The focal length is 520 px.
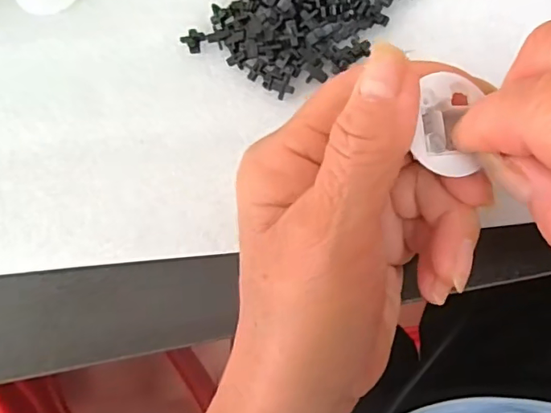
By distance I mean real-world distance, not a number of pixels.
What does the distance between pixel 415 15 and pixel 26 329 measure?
0.217 meters

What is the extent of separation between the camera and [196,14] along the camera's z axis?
0.801 ft

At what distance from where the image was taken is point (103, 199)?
246 mm

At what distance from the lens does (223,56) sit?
0.779ft

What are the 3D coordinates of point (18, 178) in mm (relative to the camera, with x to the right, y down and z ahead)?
(-105, -12, 254)

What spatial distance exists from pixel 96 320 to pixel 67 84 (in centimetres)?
10.4

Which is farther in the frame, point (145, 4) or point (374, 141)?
point (145, 4)

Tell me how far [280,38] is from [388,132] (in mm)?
106

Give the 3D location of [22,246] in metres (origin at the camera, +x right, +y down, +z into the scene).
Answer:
(-0.102, 0.017, 0.252)

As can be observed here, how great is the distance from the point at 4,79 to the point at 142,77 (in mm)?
62

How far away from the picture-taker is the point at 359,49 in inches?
8.66

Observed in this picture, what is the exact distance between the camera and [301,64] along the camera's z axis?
0.227 meters

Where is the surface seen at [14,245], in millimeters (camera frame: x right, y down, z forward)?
(-105, 16, 253)

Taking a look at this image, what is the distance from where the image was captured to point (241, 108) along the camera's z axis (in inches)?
9.19

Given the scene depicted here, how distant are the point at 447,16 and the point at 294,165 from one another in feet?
0.382

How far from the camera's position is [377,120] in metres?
0.142

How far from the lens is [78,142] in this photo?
0.249 metres

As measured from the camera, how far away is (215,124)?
236mm

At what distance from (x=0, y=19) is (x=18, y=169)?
0.239 feet
